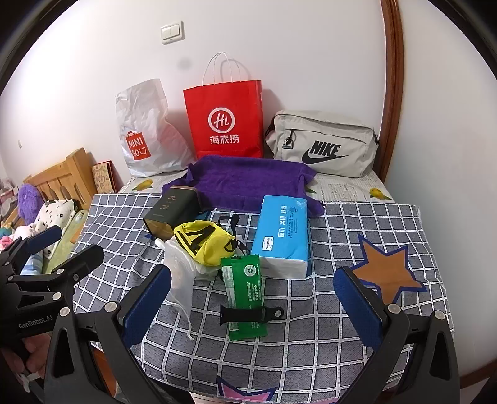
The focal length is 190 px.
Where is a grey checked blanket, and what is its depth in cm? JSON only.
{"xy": [311, 354], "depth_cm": 19.4}
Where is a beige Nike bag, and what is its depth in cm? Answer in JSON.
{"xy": [332, 143], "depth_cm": 51.2}
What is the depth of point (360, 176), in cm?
55.1
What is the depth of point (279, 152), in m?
0.572
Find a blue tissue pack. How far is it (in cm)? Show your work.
Pixel: (280, 241)
Edges: (254, 238), (307, 236)
Span in pixels = √((307 − 254)² + (238 − 236)²) = 53 px
Physical span ≈ 8.7 cm
Distance from the camera = focal length × physical span ÷ span in pixels = 190 × 8.7 ÷ 53 = 31.2 cm
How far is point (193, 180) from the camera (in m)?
0.535
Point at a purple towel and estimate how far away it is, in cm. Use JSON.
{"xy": [237, 184], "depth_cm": 52.5}
